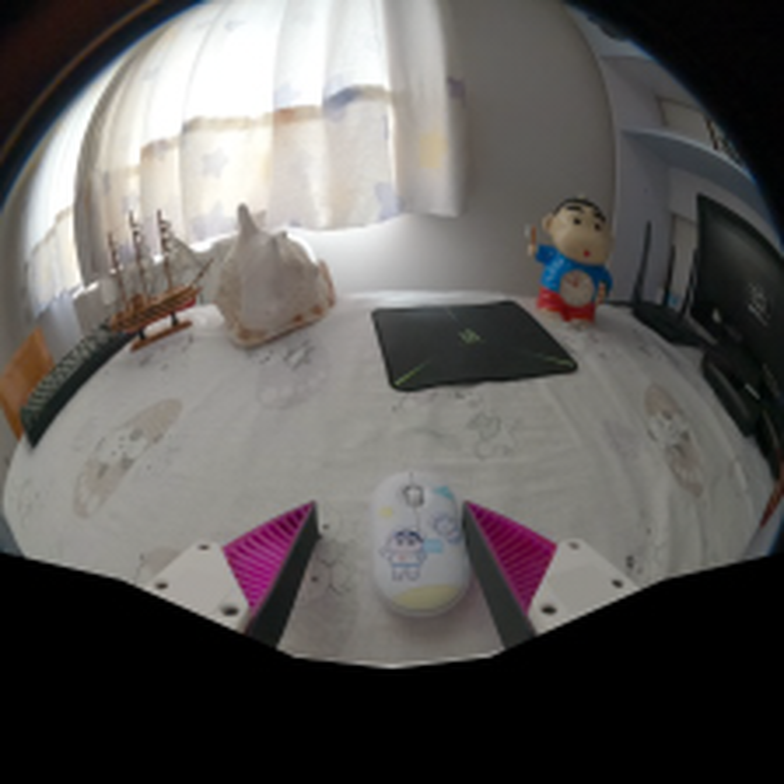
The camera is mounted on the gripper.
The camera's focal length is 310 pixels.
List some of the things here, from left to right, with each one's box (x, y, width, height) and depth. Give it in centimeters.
- large conch shell: [214, 206, 122, 140]; 35.9 cm
- black mouse pad: [371, 301, 207, 91]; 39.2 cm
- cartoon boy figurine: [528, 200, 84, 122]; 41.3 cm

